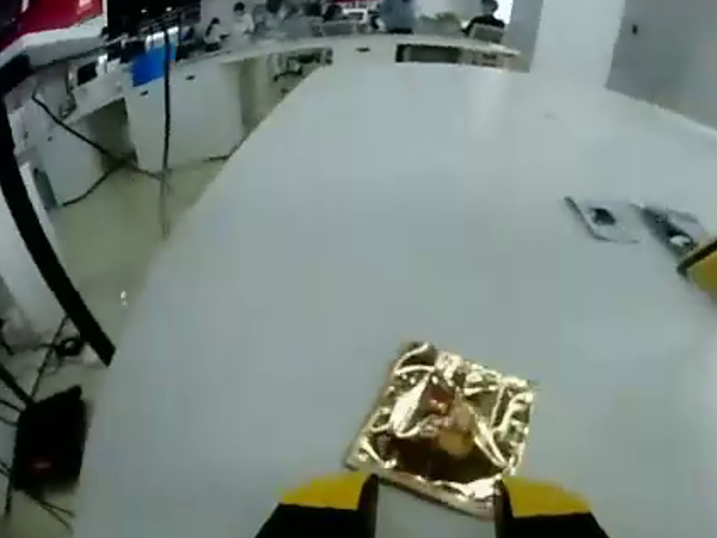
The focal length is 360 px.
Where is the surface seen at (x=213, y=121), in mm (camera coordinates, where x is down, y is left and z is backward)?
(-1094, 1118, -2378)

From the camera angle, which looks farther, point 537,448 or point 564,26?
point 564,26

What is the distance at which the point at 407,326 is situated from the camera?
17.4 cm

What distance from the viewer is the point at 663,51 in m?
1.722

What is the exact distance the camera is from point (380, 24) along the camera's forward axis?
11.276 feet

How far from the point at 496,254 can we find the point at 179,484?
0.214m

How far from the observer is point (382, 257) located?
218mm

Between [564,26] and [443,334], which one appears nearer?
[443,334]

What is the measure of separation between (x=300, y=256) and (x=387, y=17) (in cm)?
423.8

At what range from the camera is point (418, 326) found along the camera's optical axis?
0.570 ft

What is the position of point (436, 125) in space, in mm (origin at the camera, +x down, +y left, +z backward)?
(-183, -90, -421)

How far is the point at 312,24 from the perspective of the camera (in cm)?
365.4

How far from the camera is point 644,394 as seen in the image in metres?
0.124

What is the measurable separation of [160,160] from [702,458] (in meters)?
3.126

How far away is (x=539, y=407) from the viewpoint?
0.131m

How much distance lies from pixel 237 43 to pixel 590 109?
16.030 feet

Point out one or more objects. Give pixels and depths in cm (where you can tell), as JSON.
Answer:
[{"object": "small clear sachet", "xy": [603, 217]}, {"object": "crinkled gold foil sachet", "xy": [443, 426], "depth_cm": 12.9}, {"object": "white table", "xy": [387, 193], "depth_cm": 28.2}]

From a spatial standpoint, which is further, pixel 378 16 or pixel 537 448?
pixel 378 16
